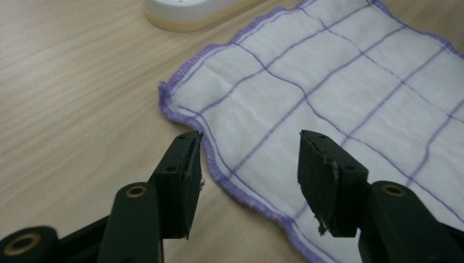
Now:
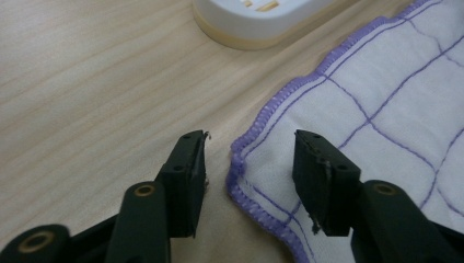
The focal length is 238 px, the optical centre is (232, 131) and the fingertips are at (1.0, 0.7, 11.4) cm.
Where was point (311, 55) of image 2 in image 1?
[228, 33]
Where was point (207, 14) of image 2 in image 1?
[151, 9]
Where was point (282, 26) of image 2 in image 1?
[206, 12]
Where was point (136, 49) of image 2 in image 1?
[100, 34]
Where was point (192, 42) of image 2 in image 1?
[141, 29]
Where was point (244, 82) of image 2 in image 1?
[178, 51]
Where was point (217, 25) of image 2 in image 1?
[156, 15]
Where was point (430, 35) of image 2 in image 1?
[316, 17]
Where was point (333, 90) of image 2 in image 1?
[239, 51]
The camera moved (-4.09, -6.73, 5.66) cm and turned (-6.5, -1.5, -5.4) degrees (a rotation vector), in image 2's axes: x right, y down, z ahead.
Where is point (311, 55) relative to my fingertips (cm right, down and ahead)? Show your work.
Match in image 1: (228, 33)
Lens distortion: small
With the camera's turn undone = (228, 33) rotated by (6.5, 1.5, 5.4) degrees = (245, 0)
Parallax in x = 245 - 311 = -66 px
Pixels from centre = 245 - 232 = 13 px
Depth = (focal length * move right - pixels from centre * move ahead) / parallax = (238 * (-4.09) - 13 * 5.66) / (-66) = (-973.42 - 73.58) / (-66) = -1047 / (-66) = 15.9 cm
Right of the camera = (x - centre x) * depth / focal length = (311 - 232) * 15.9 / 238 = 5.3 cm
Down from the camera = (y - centre y) * depth / focal length = (55 - 131) * 15.9 / 238 = -5.1 cm
Offset = (right, down, depth) - fingertips = (5.3, -5.1, 15.9) - (1.0, 0.7, 11.4) = (4.3, -5.8, 4.5) cm
Would the fingertips close on that exact spot? no
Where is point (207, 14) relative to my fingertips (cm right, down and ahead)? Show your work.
Match in image 1: (151, 9)
Lens distortion: small
With the camera's turn undone = (151, 9) rotated by (6.5, 1.5, 5.4) degrees = (166, -34)
Parallax in y = -34 - 14 = -48 px
Pixels from centre = -34 - 131 = -165 px
Depth = (focal length * move down - pixels from centre * move ahead) / parallax = (238 * (-6.73) - (-165) * 5.66) / (-48) = (-1601.74 - (-933.9)) / (-48) = -667.84 / (-48) = 13.9 cm
Right of the camera = (x - centre x) * depth / focal length = (207 - 232) * 13.9 / 238 = -1.5 cm
Down from the camera = (y - centre y) * depth / focal length = (14 - 131) * 13.9 / 238 = -6.8 cm
Offset = (right, down, depth) - fingertips = (-1.5, -6.8, 13.9) - (1.0, 0.7, 11.4) = (-2.5, -7.5, 2.5) cm
Would the fingertips close on that exact spot? no
